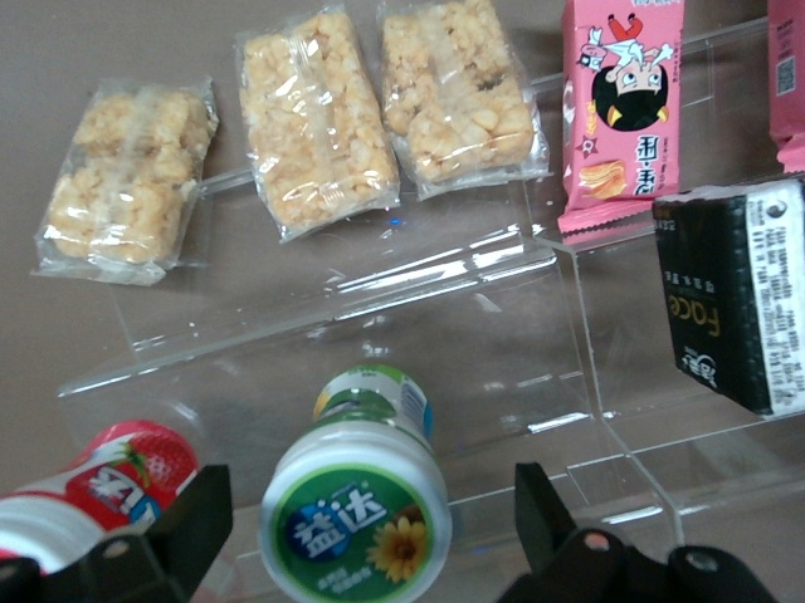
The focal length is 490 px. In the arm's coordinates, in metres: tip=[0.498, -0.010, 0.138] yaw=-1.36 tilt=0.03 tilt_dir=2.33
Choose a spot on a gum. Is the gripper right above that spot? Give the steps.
Gum: at (360, 503)
Spot straight below the gripper: (377, 468)
Gap right in the picture ≈ -0.003 m
Gap up in the picture ≈ 0.002 m
Picture right, in the arm's axes = (cos(yaw), sin(yaw)) = (cos(-1.36), sin(-1.36)) = (0.209, -0.978)
Picture up, in the arm's axes = (-sin(yaw), cos(yaw)) = (0.978, 0.209)
Move = gap right × picture right + gap up × picture up = -0.003 × (0.209, -0.978) + 0.002 × (0.978, 0.209) = (0.001, 0.003) m
Goal = tip + move = (0.498, -0.010) + (0.001, 0.003) = (0.499, -0.007) m
Length of the move = √(0.001² + 0.003²) = 0.003 m
Lined up (within 0.02 m)? 0.003 < 0.02, so yes
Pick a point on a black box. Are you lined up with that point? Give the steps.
Black box: at (730, 295)
Spot straight below the gripper: (377, 468)
Gap right in the picture ≈ 0.115 m
Gap up in the picture ≈ 0.053 m
Picture right, in the arm's axes = (cos(yaw), sin(yaw)) = (cos(-1.36), sin(-1.36)) = (0.209, -0.978)
Picture up, in the arm's axes = (-sin(yaw), cos(yaw)) = (0.978, 0.209)
Move = gap right × picture right + gap up × picture up = 0.115 × (0.209, -0.978) + 0.053 × (0.978, 0.209) = (0.076, -0.101) m
Goal = tip + move = (0.498, -0.010) + (0.076, -0.101) = (0.574, -0.111) m
Length of the move = √(0.076² + (-0.101)²) = 0.126 m
Lined up (within 0.02 m)? 0.126 ≥ 0.02, so no
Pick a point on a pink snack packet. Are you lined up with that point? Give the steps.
Pink snack packet: at (616, 107)
Spot straight below the gripper: (377, 468)
Gap right in the picture ≈ 0.103 m
Gap up in the picture ≈ 0.129 m
Picture right, in the arm's axes = (cos(yaw), sin(yaw)) = (cos(-1.36), sin(-1.36)) = (0.209, -0.978)
Picture up, in the arm's axes = (-sin(yaw), cos(yaw)) = (0.978, 0.209)
Move = gap right × picture right + gap up × picture up = 0.103 × (0.209, -0.978) + 0.129 × (0.978, 0.209) = (0.148, -0.074) m
Goal = tip + move = (0.498, -0.010) + (0.148, -0.074) = (0.646, -0.084) m
Length of the move = √(0.148² + (-0.074)²) = 0.165 m
Lined up (within 0.02 m)? 0.165 ≥ 0.02, so no
